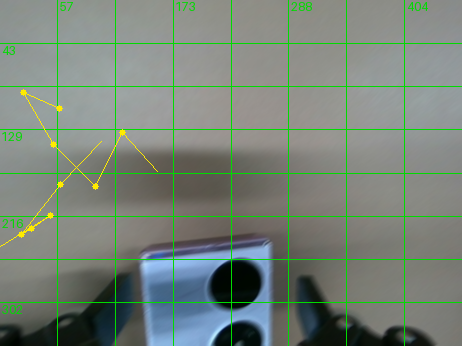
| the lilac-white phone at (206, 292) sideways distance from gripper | left 0.5 centimetres |
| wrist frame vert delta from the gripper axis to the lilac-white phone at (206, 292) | down 0.2 centimetres |
